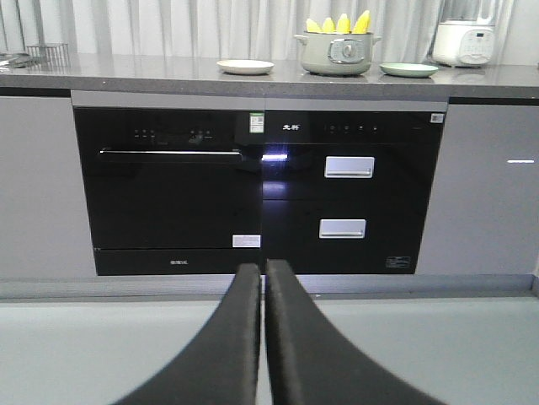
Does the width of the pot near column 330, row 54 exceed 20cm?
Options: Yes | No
No
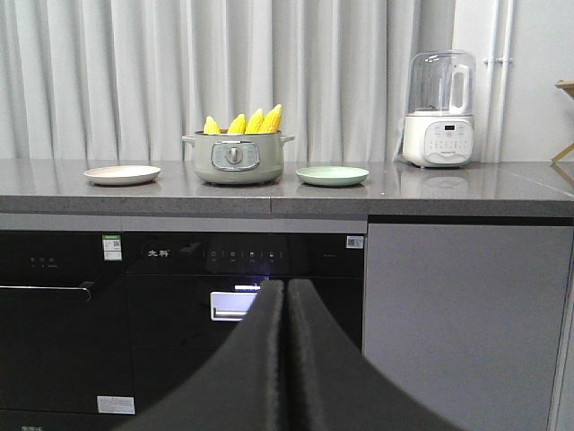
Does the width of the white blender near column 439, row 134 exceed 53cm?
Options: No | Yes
No
